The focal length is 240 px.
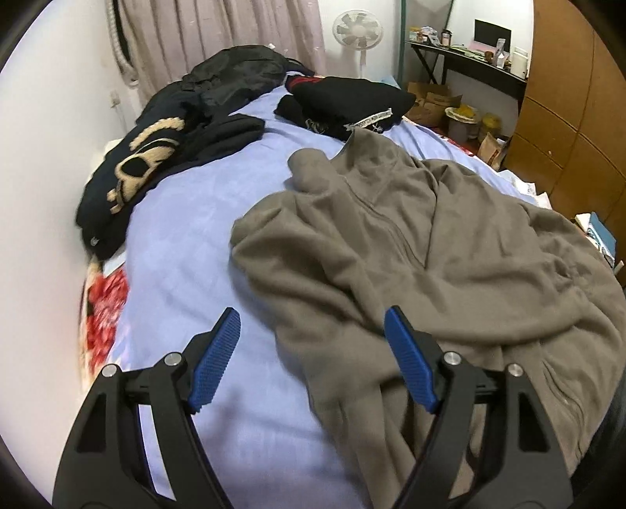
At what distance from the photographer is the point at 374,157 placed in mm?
402

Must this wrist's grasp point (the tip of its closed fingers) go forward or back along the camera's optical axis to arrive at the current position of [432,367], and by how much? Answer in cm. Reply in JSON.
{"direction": "back", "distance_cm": 6.3}

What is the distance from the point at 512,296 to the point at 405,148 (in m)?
0.400

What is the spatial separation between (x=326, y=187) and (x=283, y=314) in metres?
0.171

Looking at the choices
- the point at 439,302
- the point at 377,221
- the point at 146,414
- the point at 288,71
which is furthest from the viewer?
the point at 288,71

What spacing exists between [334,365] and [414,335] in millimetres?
120

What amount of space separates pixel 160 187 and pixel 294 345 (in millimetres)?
306

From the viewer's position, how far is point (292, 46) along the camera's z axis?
3.680 ft

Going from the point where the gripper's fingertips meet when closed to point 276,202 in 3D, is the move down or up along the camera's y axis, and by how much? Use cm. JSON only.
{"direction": "up", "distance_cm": 9.0}

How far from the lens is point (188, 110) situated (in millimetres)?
419

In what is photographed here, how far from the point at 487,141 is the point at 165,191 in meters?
1.702

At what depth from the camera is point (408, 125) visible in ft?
1.837

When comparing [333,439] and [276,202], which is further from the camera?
[276,202]

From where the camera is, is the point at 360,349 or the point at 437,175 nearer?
the point at 360,349

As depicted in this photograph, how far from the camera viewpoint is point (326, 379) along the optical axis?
0.175 metres

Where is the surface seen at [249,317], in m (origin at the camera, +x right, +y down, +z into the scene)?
(-0.060, 0.061, 0.222)

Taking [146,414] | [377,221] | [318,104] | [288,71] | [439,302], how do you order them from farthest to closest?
[288,71] → [318,104] → [377,221] → [439,302] → [146,414]

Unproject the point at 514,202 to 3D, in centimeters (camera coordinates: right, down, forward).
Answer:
(34.6, -8.7, 29.4)

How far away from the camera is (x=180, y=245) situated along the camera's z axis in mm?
241

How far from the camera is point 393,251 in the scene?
29.3cm

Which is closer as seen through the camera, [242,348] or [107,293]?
[242,348]

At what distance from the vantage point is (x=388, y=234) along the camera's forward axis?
305 mm

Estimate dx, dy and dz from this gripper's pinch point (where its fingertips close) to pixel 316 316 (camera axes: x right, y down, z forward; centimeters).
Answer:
(0.5, 2.2, 8.4)

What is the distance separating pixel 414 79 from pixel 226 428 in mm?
2298

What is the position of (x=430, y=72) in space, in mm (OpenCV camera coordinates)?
(1014, -1536, 1427)

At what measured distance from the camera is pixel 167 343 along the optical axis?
0.612ft

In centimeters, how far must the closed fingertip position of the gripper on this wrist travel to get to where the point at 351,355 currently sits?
8.7
